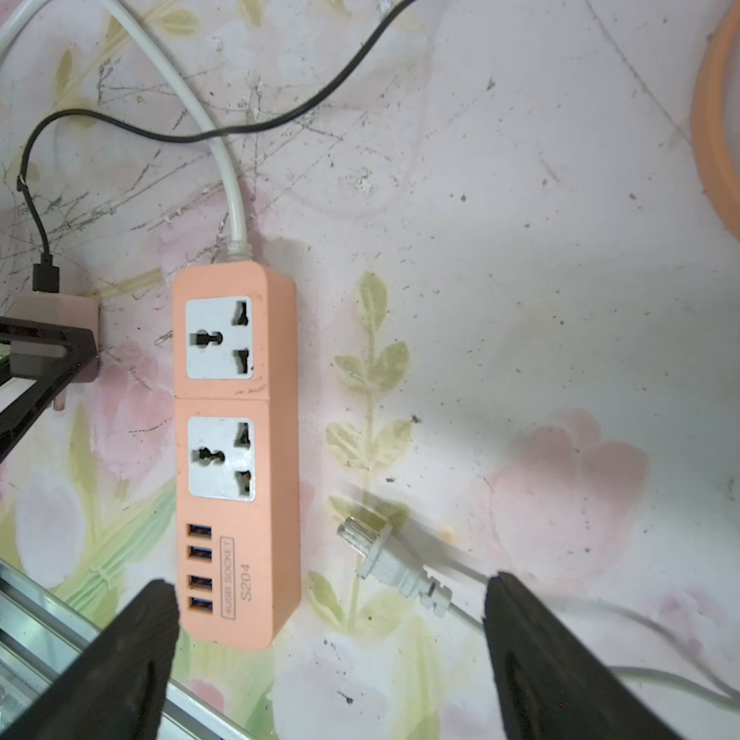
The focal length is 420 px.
For the jaws to reach the power strip near (235,299), they need to travel 4.1 centimetres left, 3.0 centimetres up and 11.1 centimetres forward.
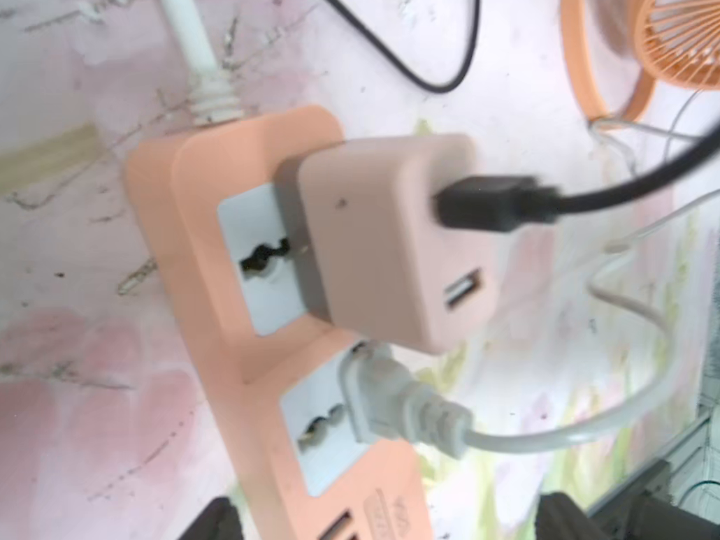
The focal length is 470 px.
For the jaws to reach the beige plug near (405,281), they need to travel 0.3 centimetres right, 4.2 centimetres up and 1.8 centimetres forward.
